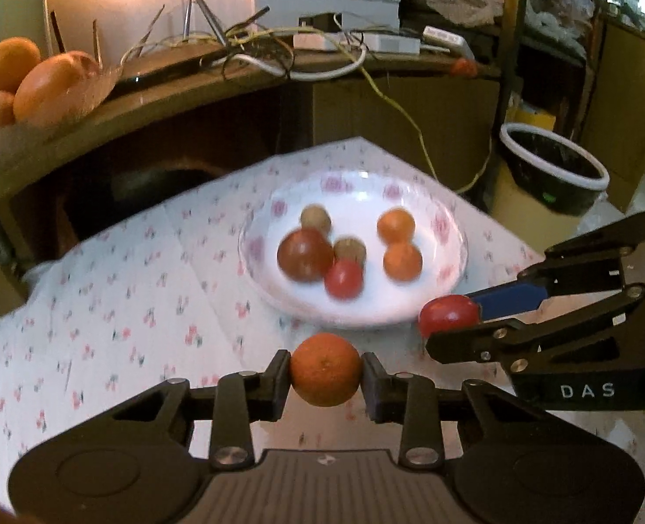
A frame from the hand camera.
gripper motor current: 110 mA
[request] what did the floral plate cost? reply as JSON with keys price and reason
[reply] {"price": null, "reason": "can't tell the price from a photo"}
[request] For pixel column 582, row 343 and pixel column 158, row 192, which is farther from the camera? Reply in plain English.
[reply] Pixel column 158, row 192 lies farther out.
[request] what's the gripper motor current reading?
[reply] The gripper motor current reads 110 mA.
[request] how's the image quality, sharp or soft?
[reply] It's a bit soft and grainy, but the main objects are still easy to make out.
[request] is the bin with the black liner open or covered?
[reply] Open, no lid on
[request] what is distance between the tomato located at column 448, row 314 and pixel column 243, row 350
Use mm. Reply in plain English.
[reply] roughly 140mm
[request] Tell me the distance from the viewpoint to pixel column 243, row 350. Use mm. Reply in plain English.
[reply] Close to 220mm.
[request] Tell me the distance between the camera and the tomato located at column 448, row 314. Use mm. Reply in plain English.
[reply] 162mm, roughly.
